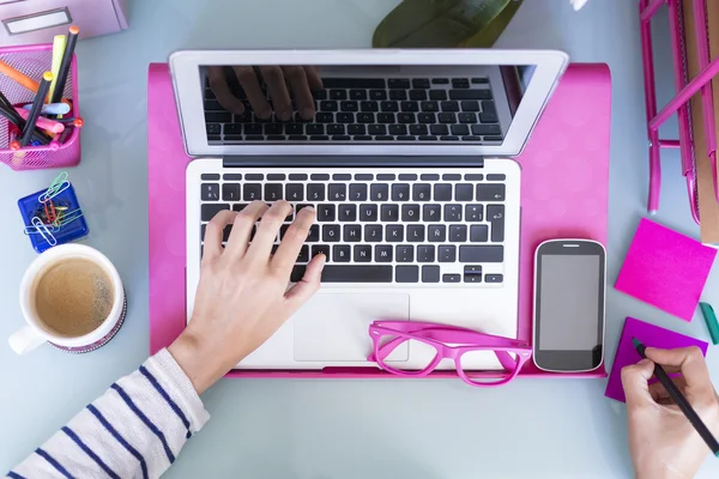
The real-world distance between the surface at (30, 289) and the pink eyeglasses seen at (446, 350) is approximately 362 mm.
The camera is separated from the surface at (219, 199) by 847 mm.
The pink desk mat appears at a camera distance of 866 mm.
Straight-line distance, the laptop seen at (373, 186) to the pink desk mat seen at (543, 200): 157 mm.
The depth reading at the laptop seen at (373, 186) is 846 mm.
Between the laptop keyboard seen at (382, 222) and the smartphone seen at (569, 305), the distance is 185 mm.
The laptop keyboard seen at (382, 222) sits 845 mm from the camera.
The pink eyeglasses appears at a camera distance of 829 mm.
